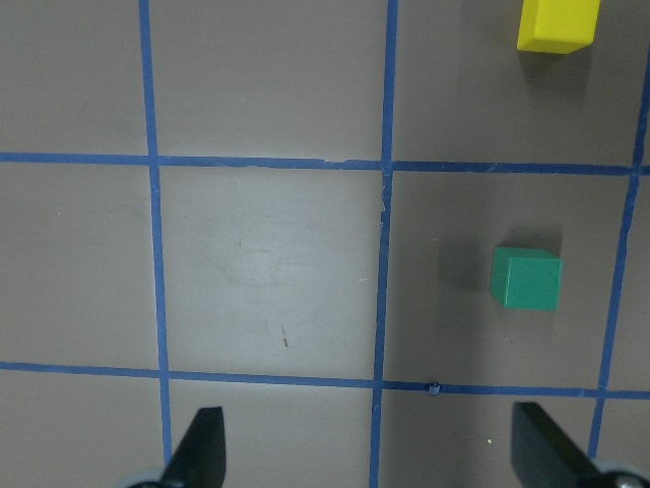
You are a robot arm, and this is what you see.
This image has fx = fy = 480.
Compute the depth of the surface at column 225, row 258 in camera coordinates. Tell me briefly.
Close to 0.503 m.

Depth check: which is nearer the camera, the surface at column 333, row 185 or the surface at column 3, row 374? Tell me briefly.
The surface at column 333, row 185 is in front.

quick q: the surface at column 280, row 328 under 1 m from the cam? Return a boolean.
True

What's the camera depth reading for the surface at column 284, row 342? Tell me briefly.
0.522 m from the camera.

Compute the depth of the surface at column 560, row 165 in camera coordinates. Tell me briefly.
Estimated at 0.460 m.

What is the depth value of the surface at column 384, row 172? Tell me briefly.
Estimated at 0.472 m.

